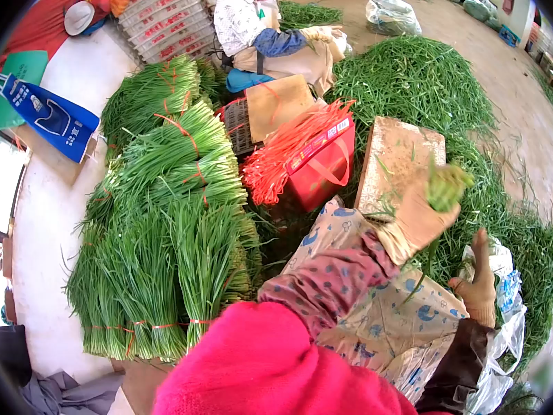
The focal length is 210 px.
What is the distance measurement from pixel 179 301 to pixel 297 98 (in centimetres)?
90.6

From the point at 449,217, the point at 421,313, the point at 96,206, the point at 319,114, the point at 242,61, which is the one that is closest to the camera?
the point at 449,217

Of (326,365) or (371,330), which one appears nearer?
(326,365)

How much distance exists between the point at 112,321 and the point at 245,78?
125.8 cm

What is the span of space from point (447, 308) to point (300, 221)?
716mm

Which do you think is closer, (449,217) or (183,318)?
(449,217)

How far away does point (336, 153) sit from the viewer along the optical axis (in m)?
0.695

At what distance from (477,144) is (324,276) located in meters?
1.380

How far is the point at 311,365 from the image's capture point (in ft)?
0.617

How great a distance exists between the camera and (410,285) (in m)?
0.492

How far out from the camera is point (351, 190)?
0.941 meters

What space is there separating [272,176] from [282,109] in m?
0.411

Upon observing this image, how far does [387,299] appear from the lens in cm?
49.4

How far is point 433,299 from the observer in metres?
0.435

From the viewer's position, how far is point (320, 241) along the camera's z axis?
47.3 centimetres

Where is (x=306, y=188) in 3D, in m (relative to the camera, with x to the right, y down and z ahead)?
(0.104, -0.067, 0.739)

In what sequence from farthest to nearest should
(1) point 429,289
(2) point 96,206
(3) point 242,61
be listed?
(3) point 242,61, (2) point 96,206, (1) point 429,289

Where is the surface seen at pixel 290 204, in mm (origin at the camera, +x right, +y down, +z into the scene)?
(71, -14, 1066)

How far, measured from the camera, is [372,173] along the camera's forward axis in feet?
2.250

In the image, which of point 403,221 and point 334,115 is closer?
point 403,221

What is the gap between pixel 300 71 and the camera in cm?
94.3

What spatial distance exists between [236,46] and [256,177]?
743 millimetres

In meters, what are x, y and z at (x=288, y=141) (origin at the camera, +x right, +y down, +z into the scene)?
(0.036, -0.200, 0.625)
